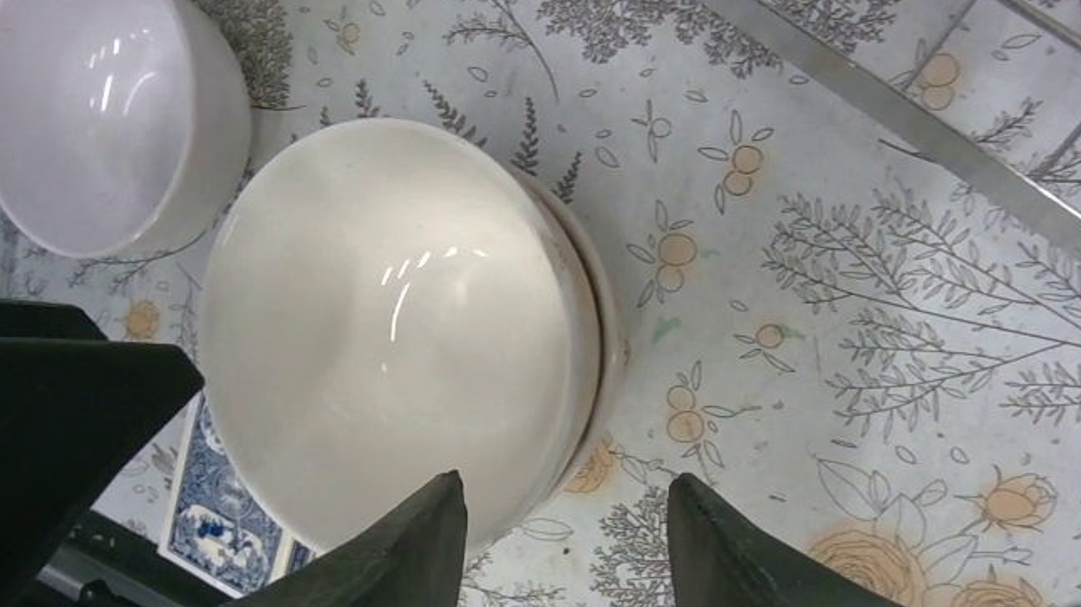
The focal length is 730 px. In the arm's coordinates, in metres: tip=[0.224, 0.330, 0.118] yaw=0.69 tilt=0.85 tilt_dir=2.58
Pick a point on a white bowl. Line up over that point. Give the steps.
White bowl: at (109, 103)
Spot straight below the gripper: (678, 428)
Gap right in the image ~ -0.236 m
Gap up in the image ~ 0.132 m
Image right, in the arm's axes = (cos(yaw), sin(yaw)) = (cos(0.69), sin(0.69)) = (0.771, 0.637)
Image up, in the arm's axes = (-sin(yaw), cos(yaw)) = (-0.637, 0.771)
Move = gap right * image right + gap up * image up = -0.236 * (0.771, 0.637) + 0.132 * (-0.637, 0.771) = (-0.266, -0.049) m
Target = tip + move = (0.224, 0.330) + (-0.266, -0.049) = (-0.042, 0.281) m
Length of the move = sqrt((-0.266)**2 + (-0.049)**2) = 0.270 m
Lined up to begin with (within 0.02 m)? 0.270 >= 0.02, so no
